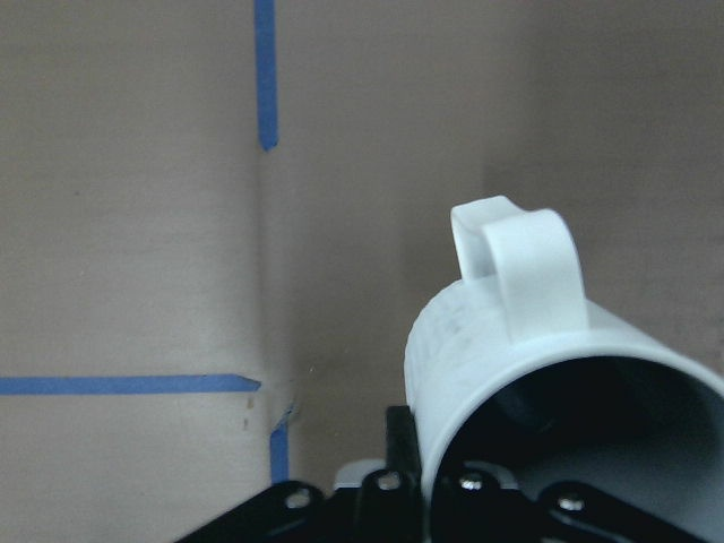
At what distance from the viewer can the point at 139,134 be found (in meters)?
0.265

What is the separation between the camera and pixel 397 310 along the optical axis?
28.1cm

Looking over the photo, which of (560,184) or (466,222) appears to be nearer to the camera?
(466,222)

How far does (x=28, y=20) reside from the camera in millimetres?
255

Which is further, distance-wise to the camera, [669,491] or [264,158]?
[264,158]

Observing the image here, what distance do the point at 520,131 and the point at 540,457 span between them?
15.5 centimetres

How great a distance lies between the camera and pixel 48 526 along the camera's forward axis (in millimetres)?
306

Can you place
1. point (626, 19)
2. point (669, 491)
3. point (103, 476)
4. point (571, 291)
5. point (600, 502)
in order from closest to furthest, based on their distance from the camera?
point (600, 502)
point (571, 291)
point (669, 491)
point (626, 19)
point (103, 476)

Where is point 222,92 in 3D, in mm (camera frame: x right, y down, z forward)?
(-74, -88, 261)

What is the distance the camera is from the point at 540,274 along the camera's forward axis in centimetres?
13.8

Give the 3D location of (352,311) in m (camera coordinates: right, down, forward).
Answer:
(-0.010, 0.022, 0.282)

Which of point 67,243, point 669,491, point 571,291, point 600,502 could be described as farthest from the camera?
point 67,243

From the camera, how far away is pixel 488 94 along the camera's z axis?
0.859 feet

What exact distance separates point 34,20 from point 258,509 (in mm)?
267

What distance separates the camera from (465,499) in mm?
108

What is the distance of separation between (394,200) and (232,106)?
0.305 feet

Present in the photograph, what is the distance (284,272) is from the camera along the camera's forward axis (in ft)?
0.911

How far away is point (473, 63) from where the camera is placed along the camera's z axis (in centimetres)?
25.9

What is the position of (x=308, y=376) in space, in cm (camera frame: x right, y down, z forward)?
(-3.4, 5.8, 28.8)

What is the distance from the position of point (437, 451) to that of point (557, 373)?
0.382 feet

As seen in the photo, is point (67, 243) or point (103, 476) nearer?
point (67, 243)

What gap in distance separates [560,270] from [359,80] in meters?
0.164

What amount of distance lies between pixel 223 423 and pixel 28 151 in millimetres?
174
